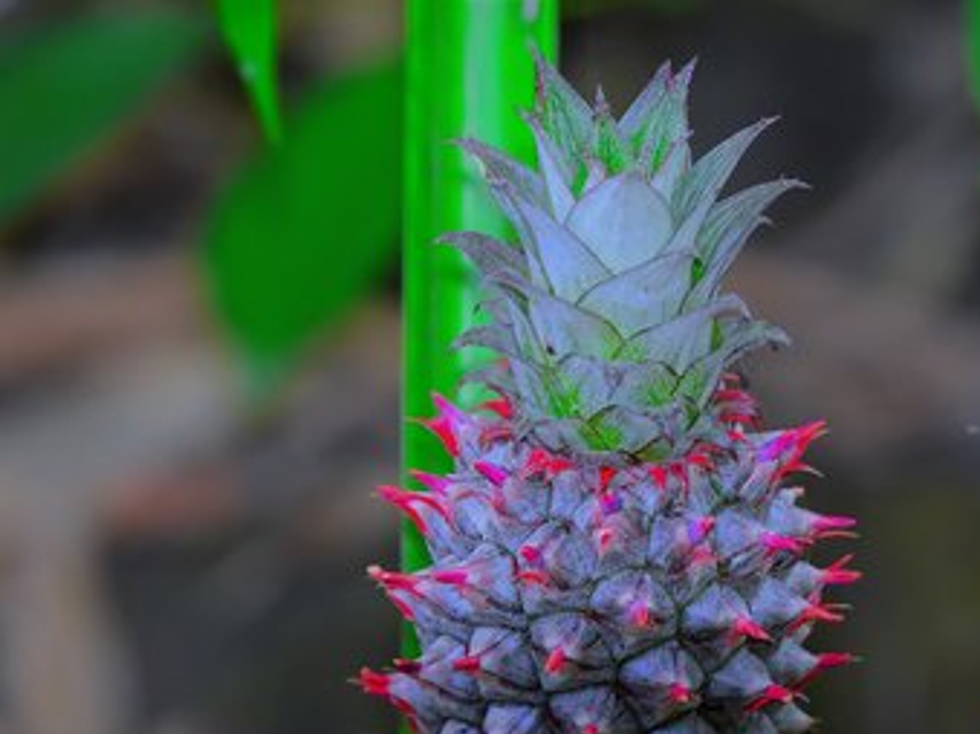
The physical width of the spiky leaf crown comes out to 7.4 centimeters.
